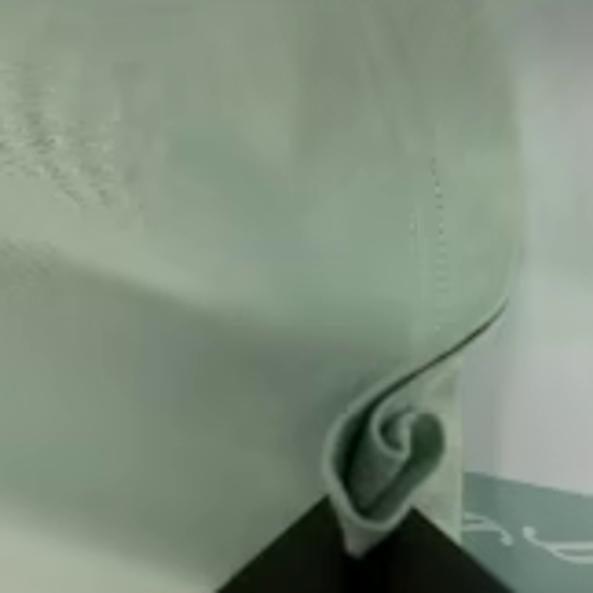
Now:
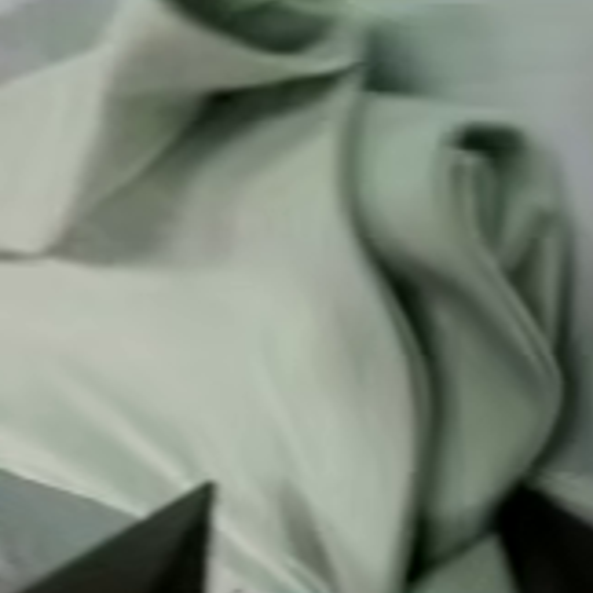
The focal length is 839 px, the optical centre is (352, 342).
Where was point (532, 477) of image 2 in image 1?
moved
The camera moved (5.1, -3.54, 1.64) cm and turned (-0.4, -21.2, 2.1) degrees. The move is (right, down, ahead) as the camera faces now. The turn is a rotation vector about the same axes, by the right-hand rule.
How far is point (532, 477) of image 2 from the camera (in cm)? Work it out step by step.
In image 1: it moved, so can't triangulate
Depth by eye ≈ 16.8 cm
